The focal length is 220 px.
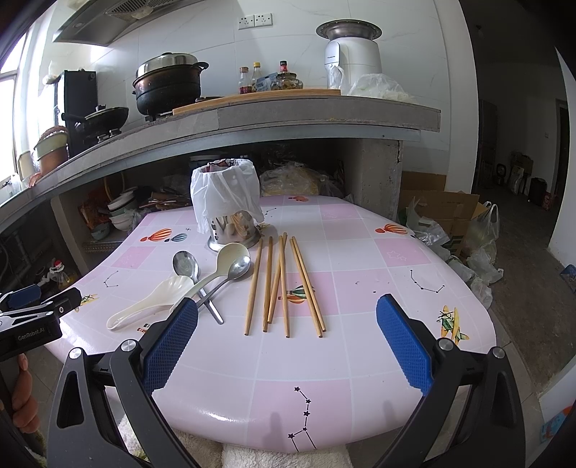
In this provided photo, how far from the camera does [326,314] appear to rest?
28.0 cm

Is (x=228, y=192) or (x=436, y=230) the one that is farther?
(x=436, y=230)

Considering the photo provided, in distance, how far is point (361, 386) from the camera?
7.07 inches

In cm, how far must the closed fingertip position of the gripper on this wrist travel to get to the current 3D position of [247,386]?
14.1

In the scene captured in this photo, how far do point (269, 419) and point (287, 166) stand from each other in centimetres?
67.3

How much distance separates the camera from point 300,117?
0.474m

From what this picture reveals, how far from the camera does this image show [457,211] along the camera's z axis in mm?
820

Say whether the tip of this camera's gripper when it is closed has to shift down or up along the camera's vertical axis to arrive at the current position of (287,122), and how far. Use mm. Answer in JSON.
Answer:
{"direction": "up", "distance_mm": 314}

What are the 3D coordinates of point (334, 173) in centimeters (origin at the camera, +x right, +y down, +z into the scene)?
(22.0, -28.9, 94.7)

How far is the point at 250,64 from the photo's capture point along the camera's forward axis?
0.818m

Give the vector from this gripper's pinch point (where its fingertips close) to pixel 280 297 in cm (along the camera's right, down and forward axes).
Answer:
(-0.9, 5.0, 18.8)

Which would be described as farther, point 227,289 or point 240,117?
point 240,117

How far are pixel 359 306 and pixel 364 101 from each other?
469mm

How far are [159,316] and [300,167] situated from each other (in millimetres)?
621

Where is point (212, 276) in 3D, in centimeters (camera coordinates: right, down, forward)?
(-11.6, 6.2, 33.7)

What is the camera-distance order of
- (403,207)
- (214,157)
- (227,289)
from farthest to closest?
(214,157), (403,207), (227,289)

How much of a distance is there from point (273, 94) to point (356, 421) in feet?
2.021

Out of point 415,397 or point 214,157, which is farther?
point 214,157

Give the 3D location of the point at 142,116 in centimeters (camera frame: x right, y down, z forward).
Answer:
(-81.5, -69.1, 93.0)

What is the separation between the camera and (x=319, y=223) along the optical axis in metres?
0.515

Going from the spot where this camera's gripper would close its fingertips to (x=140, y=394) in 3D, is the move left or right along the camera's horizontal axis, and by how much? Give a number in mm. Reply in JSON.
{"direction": "left", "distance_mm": 44}

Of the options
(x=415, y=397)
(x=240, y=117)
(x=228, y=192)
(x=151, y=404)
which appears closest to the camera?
(x=151, y=404)

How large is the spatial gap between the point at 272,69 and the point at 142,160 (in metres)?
0.732

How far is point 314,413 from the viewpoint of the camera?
160mm

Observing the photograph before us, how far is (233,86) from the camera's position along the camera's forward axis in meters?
0.875

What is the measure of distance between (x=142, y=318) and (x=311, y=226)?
392 millimetres

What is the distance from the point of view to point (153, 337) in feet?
0.240
